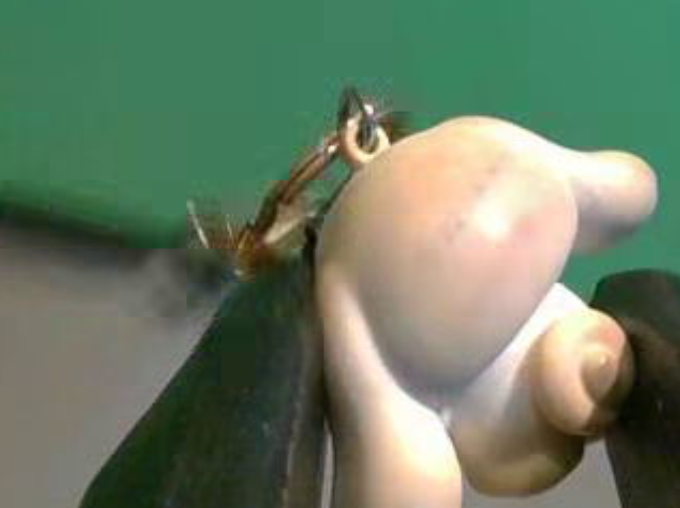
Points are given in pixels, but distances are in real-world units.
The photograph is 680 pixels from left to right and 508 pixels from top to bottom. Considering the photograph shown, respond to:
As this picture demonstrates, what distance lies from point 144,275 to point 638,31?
0.739 feet

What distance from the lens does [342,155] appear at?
0.103 metres

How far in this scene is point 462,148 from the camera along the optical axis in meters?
0.086

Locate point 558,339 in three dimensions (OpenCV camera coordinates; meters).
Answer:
(0.021, 0.008, 0.083)

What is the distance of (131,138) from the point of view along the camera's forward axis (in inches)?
13.30

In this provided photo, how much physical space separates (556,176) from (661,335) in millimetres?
20

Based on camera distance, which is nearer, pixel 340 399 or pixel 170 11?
pixel 340 399

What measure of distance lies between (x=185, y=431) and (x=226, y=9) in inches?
10.53

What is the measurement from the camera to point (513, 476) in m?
0.086

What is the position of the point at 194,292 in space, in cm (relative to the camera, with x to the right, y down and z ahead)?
(-6.2, 1.6, 38.2)

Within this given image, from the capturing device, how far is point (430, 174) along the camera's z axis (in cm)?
8.4

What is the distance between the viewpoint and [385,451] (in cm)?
8.0

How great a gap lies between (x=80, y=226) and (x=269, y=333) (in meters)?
0.296

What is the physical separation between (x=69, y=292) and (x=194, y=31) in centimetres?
12.9

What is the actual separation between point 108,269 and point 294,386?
311 mm

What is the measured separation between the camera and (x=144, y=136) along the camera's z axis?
338 millimetres

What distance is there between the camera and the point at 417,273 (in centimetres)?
8.0

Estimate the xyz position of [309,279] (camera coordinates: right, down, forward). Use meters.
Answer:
(-0.003, 0.003, 0.089)

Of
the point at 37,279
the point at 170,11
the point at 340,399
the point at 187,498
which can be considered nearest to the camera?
the point at 187,498

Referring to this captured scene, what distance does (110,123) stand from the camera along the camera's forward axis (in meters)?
0.334

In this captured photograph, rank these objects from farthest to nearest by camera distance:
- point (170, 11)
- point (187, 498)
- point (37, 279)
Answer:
point (37, 279), point (170, 11), point (187, 498)

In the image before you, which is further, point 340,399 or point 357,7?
point 357,7

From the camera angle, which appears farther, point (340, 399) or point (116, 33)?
point (116, 33)
